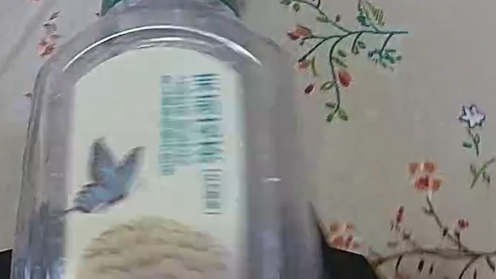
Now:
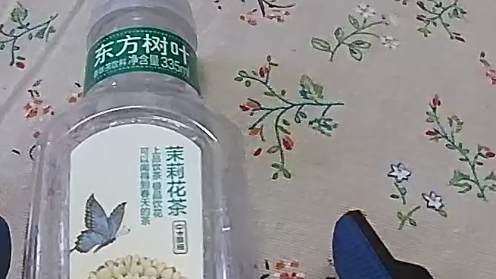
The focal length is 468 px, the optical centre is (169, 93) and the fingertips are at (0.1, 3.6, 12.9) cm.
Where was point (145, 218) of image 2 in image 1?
[167, 167]
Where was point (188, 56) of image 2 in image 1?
out of view
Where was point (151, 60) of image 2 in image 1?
out of view
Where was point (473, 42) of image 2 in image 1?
out of view
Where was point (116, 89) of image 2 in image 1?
[135, 9]
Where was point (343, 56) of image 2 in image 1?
out of view
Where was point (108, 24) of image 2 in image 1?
out of view
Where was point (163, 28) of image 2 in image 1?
out of view
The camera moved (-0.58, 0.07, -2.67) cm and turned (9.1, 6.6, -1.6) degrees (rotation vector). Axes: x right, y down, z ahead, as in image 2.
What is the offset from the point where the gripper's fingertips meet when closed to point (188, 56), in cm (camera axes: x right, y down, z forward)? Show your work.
Match in image 1: out of view, so can't triangulate
Estimated depth ≈ 15.2 cm
Right of the camera = (x − centre x) × depth ÷ focal length = (188 − 169) × 15.2 ÷ 468 = 0.6 cm
Down from the camera = (y − centre y) × depth ÷ focal length = (56 − 93) × 15.2 ÷ 468 = -1.2 cm
Offset = (right, down, depth) − fingertips = (0.6, -1.2, 15.2) − (0.1, 3.6, 12.9) = (0.5, -4.8, 2.3) cm
Between the fingers? no
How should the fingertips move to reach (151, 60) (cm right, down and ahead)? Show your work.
Match in image 1: out of view, so can't triangulate
Estimated depth ≈ 14.0 cm
Right of the camera = (x − centre x) × depth ÷ focal length = (151 − 169) × 14.0 ÷ 468 = -0.5 cm
Down from the camera = (y − centre y) × depth ÷ focal length = (60 − 93) × 14.0 ÷ 468 = -1.0 cm
Offset = (right, down, depth) − fingertips = (-0.5, -1.0, 14.0) − (0.1, 3.6, 12.9) = (-0.6, -4.6, 1.1) cm
Between the fingers? no
